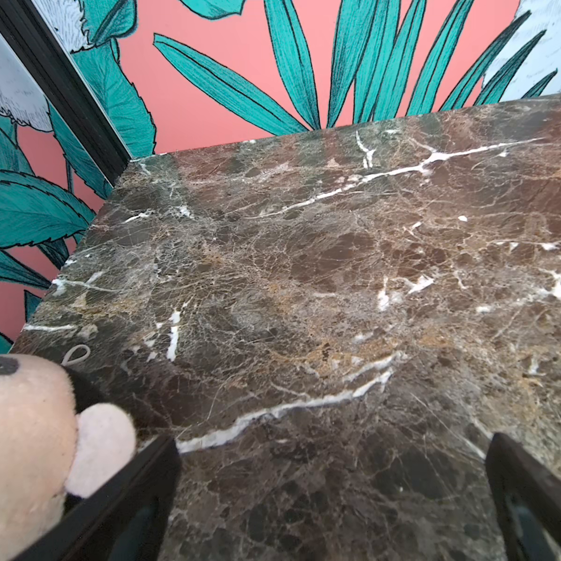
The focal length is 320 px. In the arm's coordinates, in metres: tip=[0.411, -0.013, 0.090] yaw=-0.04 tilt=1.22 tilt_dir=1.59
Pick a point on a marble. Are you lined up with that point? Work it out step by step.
Marble: pixel (335, 300)
Spot straight below the gripper: (348, 501)
Offset right in the picture ~ -0.003 m
Offset up in the picture ~ 0.109 m
Picture right, in the arm's axes = (cos(yaw), sin(yaw)) = (cos(-0.04), sin(-0.04)) = (0.999, -0.040)
Picture up, in the arm's axes = (-sin(yaw), cos(yaw)) = (0.040, 0.999)
Move = offset right * picture right + offset up * picture up = -0.003 * (0.999, -0.040) + 0.109 * (0.040, 0.999) = (0.001, 0.109) m
Target = tip + move = (0.411, -0.013) + (0.001, 0.109) = (0.412, 0.096) m
Distance to move = sqrt(0.001**2 + 0.109**2) = 0.109 m
Lined up (within 0.02 m)? 0.109 >= 0.02, so no
